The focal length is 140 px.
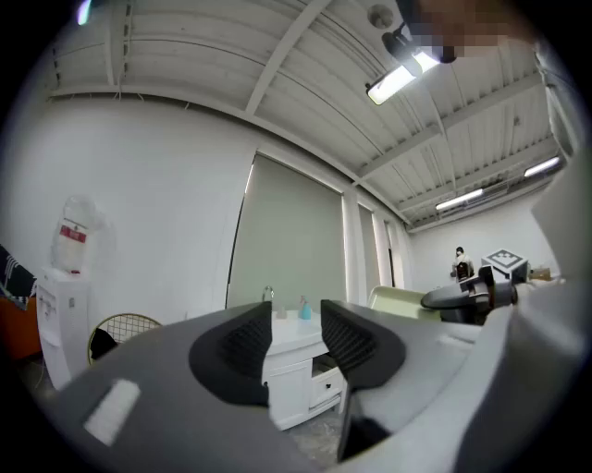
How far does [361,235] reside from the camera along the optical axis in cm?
202.5

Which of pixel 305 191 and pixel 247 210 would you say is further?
pixel 305 191

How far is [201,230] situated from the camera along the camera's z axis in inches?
35.36

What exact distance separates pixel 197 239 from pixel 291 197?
3.721ft

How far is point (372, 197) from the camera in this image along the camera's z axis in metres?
2.630

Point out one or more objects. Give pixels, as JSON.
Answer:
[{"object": "sink", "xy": [289, 383]}, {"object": "soap dish", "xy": [398, 298]}]

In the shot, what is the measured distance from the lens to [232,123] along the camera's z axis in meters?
1.272

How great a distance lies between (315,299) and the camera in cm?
146.6

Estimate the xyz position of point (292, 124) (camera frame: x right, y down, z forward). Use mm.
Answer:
(-52, -1406, 1451)

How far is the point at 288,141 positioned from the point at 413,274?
15.697 feet

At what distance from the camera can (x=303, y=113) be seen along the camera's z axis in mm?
1318

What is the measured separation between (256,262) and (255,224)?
362 millimetres

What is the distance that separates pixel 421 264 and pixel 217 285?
506.5 cm

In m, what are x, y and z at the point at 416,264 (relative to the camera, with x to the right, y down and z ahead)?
(3.706, 0.849, 3.509)

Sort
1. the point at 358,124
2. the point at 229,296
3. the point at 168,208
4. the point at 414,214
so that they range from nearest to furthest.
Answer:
the point at 168,208
the point at 229,296
the point at 358,124
the point at 414,214

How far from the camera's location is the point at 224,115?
1.233 m

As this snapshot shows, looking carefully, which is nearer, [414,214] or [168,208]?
[168,208]

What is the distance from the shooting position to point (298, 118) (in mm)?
1382
